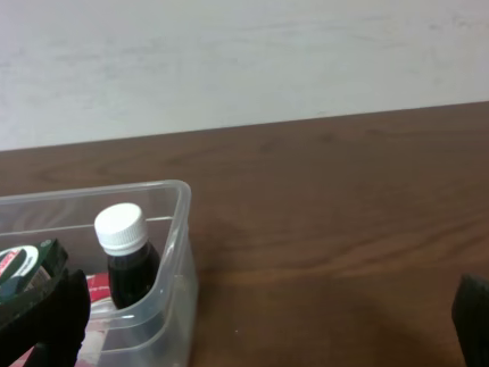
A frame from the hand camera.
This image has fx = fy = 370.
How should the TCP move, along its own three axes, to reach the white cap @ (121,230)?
left 9.0 cm, then down 5.4 cm, then forward 11.1 cm
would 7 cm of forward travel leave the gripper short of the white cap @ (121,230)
yes
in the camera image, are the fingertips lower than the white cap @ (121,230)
yes
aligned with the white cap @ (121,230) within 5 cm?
no
